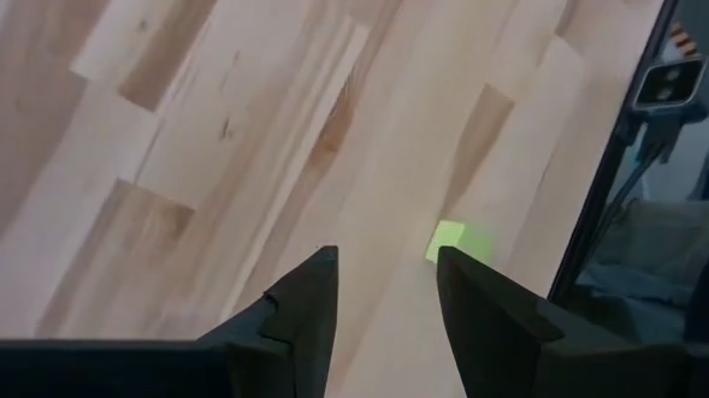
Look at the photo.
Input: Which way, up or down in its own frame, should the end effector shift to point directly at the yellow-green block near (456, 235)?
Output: Down.
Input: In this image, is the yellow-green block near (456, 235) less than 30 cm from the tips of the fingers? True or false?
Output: True.
